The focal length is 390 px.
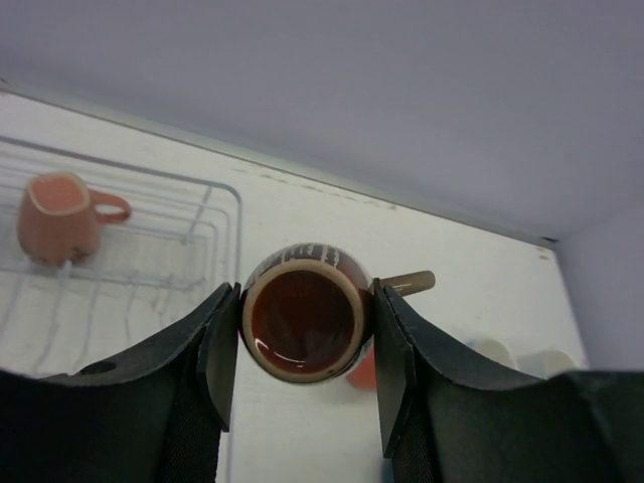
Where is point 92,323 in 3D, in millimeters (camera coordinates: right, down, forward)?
(-244, 81, 401)

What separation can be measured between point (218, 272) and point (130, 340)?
125mm

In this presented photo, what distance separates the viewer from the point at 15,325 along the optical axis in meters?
0.371

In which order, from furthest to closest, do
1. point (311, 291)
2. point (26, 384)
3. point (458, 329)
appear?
point (458, 329)
point (311, 291)
point (26, 384)

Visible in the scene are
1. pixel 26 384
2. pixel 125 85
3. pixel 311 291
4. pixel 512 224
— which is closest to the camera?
pixel 26 384

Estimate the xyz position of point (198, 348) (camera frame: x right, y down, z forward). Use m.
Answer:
(-0.035, 0.028, 0.106)

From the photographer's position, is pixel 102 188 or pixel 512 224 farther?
pixel 512 224

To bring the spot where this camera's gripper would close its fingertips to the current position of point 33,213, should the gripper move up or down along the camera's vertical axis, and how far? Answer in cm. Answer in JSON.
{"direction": "up", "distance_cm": 5.0}

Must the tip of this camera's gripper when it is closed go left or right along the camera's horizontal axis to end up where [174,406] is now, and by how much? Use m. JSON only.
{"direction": "left", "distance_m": 0.025}

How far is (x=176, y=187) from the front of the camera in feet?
1.672

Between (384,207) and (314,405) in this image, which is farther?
(384,207)

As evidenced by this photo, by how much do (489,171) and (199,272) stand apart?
19.84 inches

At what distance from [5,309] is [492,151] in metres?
0.661

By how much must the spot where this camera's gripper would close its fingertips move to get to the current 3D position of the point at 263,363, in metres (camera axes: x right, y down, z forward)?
(-0.014, 0.015, -0.017)

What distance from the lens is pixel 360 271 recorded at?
146 millimetres

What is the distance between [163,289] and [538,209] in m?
0.714

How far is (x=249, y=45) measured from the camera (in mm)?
451

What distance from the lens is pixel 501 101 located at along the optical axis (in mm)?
533

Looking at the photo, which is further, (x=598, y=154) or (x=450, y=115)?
(x=598, y=154)

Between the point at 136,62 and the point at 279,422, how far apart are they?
0.457 meters

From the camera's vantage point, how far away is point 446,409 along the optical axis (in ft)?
0.240

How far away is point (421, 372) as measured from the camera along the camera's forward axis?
0.292 feet

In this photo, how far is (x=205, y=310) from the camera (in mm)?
128

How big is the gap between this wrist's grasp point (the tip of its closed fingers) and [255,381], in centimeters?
34.3

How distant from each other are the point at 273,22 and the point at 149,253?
0.970ft

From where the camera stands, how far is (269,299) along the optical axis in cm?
13.5

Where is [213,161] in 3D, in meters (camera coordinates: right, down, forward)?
(-0.162, -0.118, 0.553)
